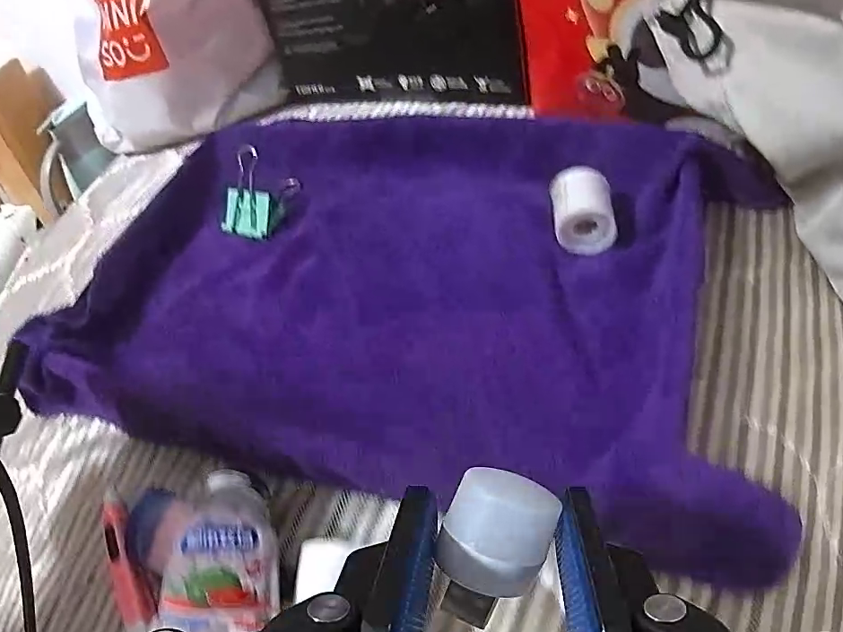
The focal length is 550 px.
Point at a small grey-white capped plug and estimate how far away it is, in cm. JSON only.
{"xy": [499, 538], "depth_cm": 10.7}
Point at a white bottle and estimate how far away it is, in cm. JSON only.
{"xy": [221, 551], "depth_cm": 15.7}
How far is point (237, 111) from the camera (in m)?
0.404
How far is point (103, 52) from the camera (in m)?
0.320
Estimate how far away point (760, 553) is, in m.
0.160
